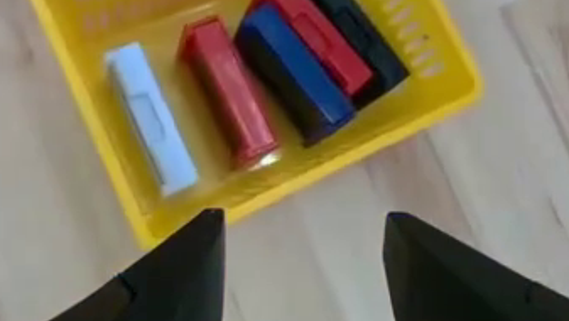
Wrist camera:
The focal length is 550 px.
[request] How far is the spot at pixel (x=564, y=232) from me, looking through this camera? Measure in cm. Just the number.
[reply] 30.1
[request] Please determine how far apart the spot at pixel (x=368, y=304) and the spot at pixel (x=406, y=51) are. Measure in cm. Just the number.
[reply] 11.9
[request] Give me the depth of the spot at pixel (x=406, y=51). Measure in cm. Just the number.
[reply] 25.4
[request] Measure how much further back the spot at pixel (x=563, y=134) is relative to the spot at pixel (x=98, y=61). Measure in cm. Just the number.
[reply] 7.2
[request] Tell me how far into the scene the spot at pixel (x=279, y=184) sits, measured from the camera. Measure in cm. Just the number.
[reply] 20.3
